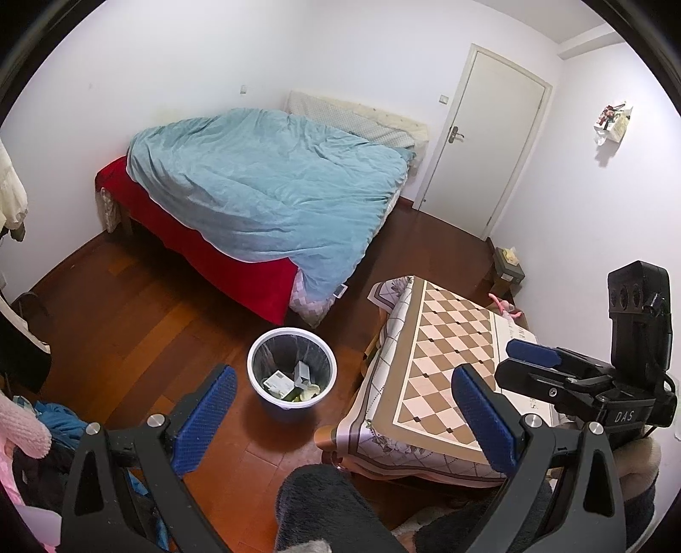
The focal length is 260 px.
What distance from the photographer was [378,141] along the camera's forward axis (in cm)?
227.8

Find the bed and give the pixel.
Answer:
(264, 200)

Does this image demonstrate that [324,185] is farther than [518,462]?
Yes

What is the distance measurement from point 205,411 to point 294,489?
43.1 cm

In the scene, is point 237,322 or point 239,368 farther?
point 237,322

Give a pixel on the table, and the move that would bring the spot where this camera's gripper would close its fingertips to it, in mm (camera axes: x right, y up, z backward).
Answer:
(443, 374), offset (245, -176, -448)

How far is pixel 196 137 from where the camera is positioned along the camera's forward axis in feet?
4.186

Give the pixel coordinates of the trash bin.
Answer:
[292, 366]

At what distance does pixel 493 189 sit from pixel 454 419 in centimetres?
262.8

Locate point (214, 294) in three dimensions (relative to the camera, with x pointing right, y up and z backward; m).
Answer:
(-0.610, -0.029, -1.144)

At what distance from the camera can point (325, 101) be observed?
7.301 feet

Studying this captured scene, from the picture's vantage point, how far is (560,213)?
4.265 ft

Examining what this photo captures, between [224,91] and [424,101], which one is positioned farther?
[424,101]

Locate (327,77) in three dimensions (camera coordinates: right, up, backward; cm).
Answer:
(-15.9, 223.9, -210.6)

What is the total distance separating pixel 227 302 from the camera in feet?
3.730

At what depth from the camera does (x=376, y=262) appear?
1700 millimetres

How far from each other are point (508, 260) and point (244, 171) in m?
1.787

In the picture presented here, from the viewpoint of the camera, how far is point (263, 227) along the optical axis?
0.750 metres

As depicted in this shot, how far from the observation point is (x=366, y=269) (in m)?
1.606

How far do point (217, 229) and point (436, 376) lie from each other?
0.818 metres
